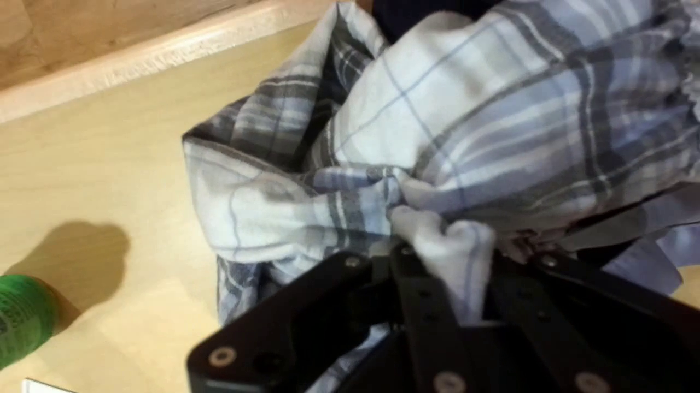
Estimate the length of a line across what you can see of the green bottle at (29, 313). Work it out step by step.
True size ~ 6.0 cm
Endpoints: (29, 277), (29, 353)
Size in pixels = 353 - 277 = 76 px
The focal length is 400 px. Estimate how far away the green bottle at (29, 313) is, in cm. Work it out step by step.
Distance from the camera = focal length * true size / size in pixels = 400 * 6.0 / 76 = 31.6 cm
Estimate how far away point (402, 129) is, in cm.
15.5
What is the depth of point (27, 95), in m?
0.299
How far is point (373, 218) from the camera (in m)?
0.150
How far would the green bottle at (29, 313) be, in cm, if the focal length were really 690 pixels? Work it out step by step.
Distance from the camera = focal length * true size / size in pixels = 690 * 6.0 / 76 = 54.5 cm
